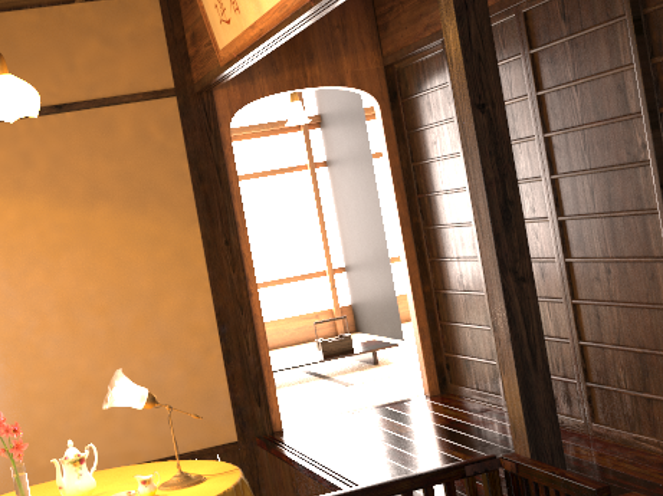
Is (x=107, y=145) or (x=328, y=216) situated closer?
(x=107, y=145)

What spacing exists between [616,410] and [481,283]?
1.50 m

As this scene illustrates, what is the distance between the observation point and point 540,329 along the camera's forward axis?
362 cm

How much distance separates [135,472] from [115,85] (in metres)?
2.51

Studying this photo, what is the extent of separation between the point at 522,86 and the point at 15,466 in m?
2.82

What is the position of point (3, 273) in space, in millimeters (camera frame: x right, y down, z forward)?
(-1789, 141, 6984)

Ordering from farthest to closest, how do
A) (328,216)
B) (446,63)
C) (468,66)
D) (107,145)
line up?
(328,216)
(107,145)
(446,63)
(468,66)

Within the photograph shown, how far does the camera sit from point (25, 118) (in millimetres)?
7024

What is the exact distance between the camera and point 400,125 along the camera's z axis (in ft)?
25.0

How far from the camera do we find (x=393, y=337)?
430 inches

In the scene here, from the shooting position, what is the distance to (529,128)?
593cm

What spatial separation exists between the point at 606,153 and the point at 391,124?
248 cm

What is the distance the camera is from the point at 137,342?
7.18m

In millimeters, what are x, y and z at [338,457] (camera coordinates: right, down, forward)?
(36, 1045, 6353)

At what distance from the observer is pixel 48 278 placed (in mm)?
7050

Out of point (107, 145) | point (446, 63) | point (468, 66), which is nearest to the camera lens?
point (468, 66)

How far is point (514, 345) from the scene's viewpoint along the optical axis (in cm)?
359

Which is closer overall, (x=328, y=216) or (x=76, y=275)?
(x=76, y=275)

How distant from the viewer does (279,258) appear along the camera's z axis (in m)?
16.1

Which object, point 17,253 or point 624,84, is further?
point 17,253

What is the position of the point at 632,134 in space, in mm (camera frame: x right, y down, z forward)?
(1198, -453, 5059)

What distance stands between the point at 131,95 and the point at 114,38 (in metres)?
0.33

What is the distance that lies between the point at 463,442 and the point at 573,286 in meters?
0.98
